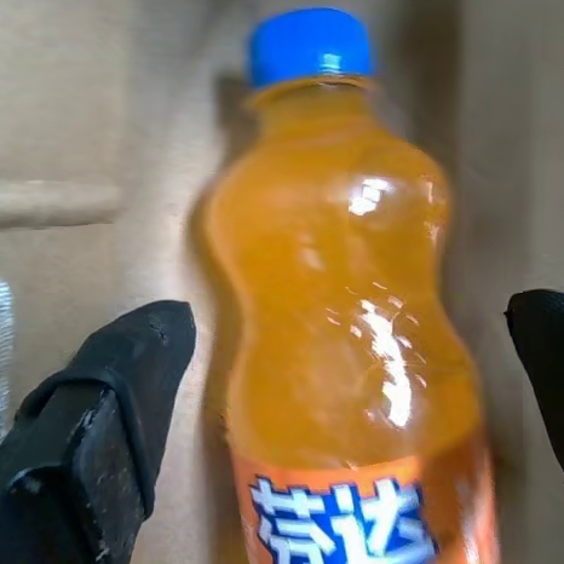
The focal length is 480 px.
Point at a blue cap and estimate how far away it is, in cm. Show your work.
Position in the image: (310, 45)
Endpoints: (303, 8), (311, 76)
Size in pixels = sqrt((311 - 303)**2 + (76 - 8)**2) = 68 px
Physical size ~ 1.6 cm
Depth = focal length * physical size / size in pixels = 480 * 1.6 / 68 = 11.3 cm
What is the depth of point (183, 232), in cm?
12.7
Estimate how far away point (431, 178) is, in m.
0.106
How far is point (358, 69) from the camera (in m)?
0.107
